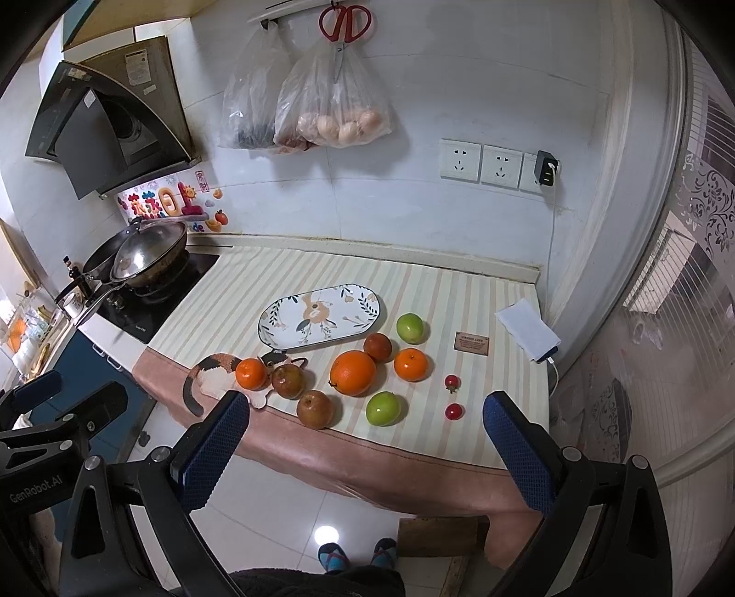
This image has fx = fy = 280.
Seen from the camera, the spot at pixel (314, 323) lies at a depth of 64.0 centimeters.
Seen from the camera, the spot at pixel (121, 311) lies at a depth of 75.7 centimeters.
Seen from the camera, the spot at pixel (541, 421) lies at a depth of 43.5 centimeters.
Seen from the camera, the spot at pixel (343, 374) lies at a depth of 47.9 centimeters.
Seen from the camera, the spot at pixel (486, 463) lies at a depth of 40.0 centimeters.
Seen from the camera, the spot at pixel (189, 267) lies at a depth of 87.8 centimeters.
